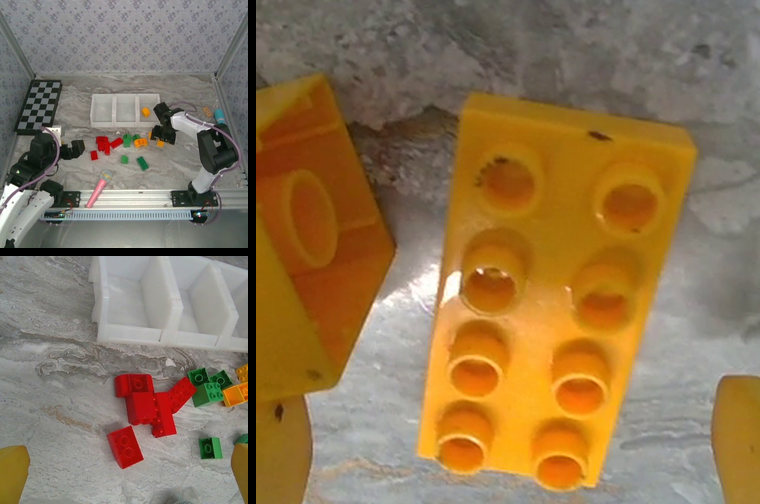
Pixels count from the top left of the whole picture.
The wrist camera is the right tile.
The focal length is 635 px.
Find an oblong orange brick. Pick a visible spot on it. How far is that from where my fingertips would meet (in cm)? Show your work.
Where the fingertips would meet: pixel (511, 412), depth ≈ 9.3 cm
Oblong orange brick: pixel (554, 289), depth ≈ 9.2 cm
Ahead = object depth - fingertip depth = 9.2 - 9.3 = -0.1 cm
Right of the fingertips ≈ 0.6 cm
Down from the fingertips ≈ -1.8 cm
Total distance = sqrt(ahead^2 + right^2 + down^2) = sqrt((-0.1)^2 + 0.6^2 + (-1.8)^2) = 1.9 cm
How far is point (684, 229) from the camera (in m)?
0.098
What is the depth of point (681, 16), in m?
0.085
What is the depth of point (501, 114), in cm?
8.5
